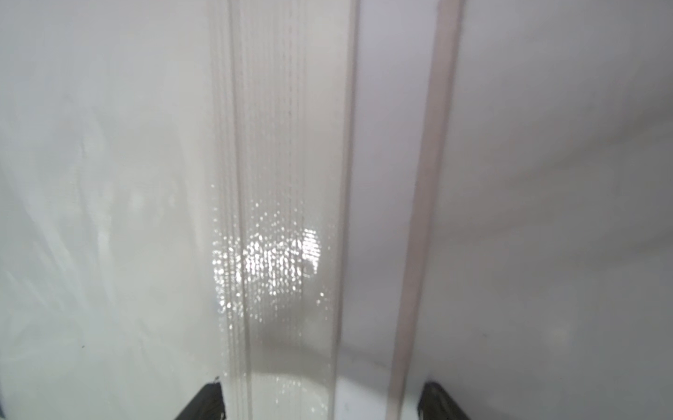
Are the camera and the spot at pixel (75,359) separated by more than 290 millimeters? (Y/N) N
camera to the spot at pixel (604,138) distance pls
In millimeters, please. 68 millimeters
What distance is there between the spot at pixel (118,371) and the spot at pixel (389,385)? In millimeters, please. 107 millimeters
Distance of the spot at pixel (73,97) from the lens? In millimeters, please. 93 millimeters
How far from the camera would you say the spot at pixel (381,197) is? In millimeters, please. 83 millimeters
